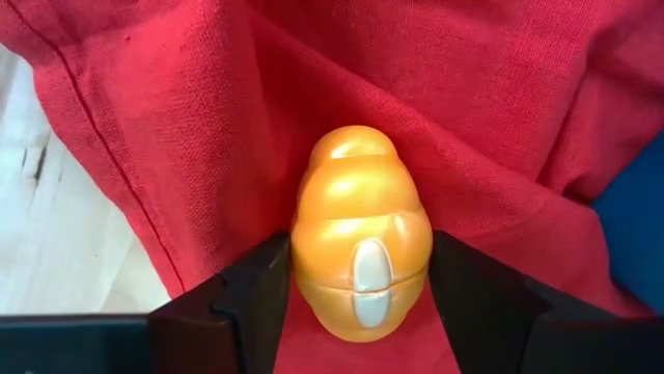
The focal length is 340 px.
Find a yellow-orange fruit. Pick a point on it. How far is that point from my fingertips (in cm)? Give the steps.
Where the fingertips would meet: at (365, 248), depth ≈ 11.0 cm
Yellow-orange fruit: at (360, 235), depth ≈ 8.0 cm
Ahead = object depth − fingertip depth = 8.0 − 11.0 = -3.0 cm
Right of the fingertips ≈ -0.4 cm
Down from the fingertips ≈ -0.8 cm
Distance = √(ahead² + right² + down²) = √((-3.0)² + (-0.4)² + (-0.8)²) = 3.1 cm
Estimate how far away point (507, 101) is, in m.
0.101
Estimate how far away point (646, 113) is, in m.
0.111
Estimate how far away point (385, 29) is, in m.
0.091
